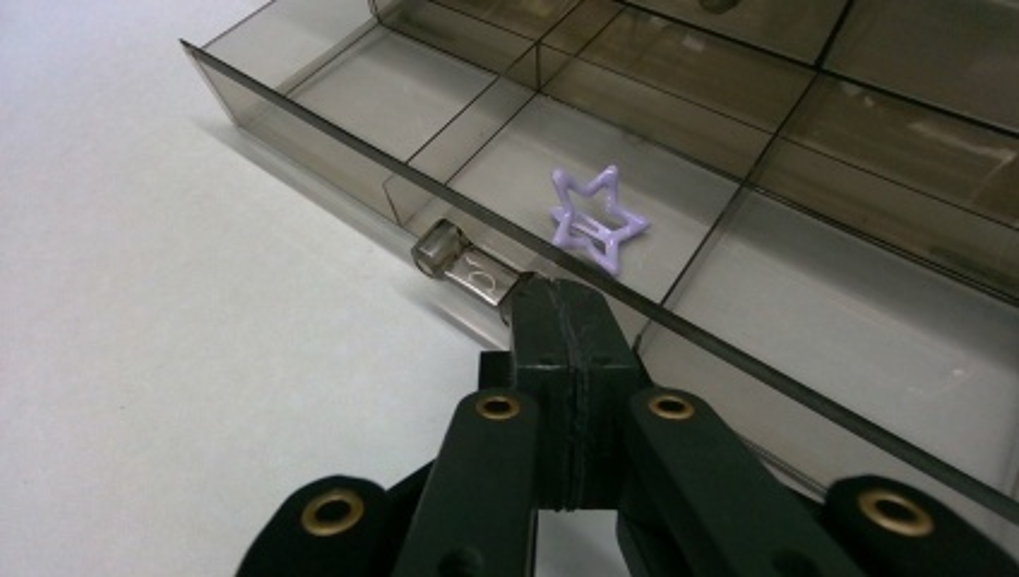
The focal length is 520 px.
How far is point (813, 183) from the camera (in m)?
0.138
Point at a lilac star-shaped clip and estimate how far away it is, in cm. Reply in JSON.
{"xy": [575, 222], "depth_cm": 14.0}
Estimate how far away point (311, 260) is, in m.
0.141
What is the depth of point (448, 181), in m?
0.155
